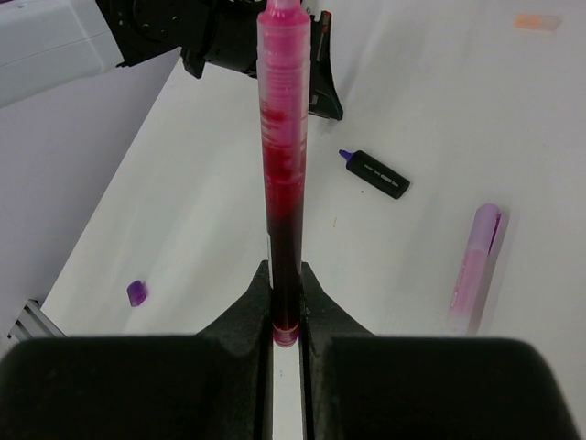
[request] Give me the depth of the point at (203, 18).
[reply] approximately 0.28 meters
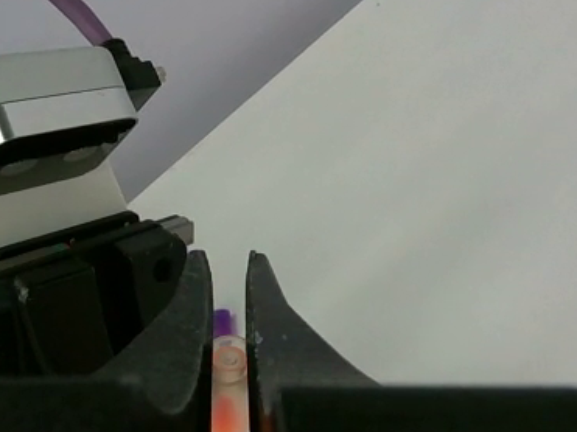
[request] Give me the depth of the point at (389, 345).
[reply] approximately 0.46 meters
